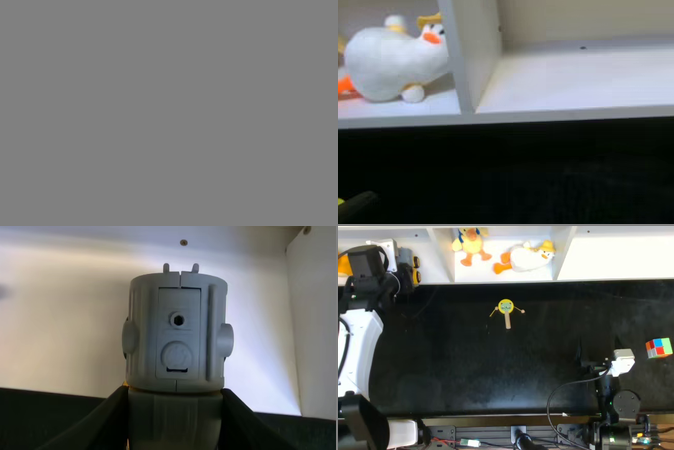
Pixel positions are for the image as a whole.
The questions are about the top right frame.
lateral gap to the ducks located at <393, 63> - 151 mm to the left
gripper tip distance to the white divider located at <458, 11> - 236 mm
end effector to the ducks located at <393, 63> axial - 227 mm
